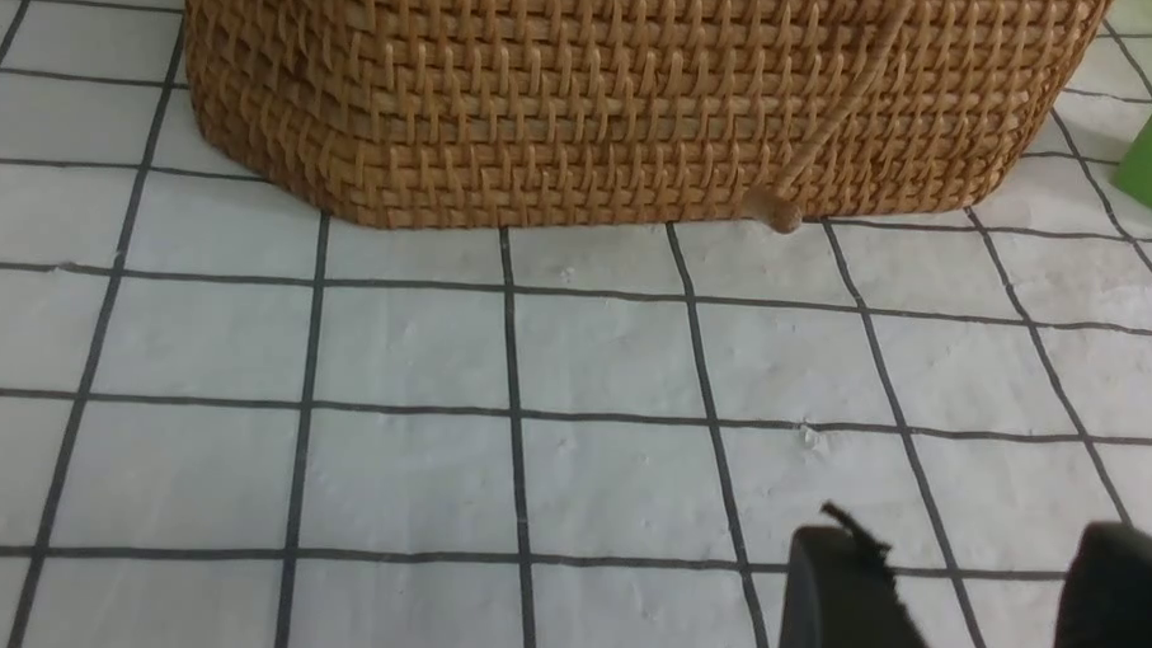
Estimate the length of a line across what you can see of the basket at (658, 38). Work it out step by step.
True size: about 23.8 cm
Edge pixels: (184, 40), (1091, 40)
Apparent size = 1091 - 184 = 907 px
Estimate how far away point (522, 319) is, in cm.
28.4
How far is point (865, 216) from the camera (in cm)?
33.4
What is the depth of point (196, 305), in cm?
27.3
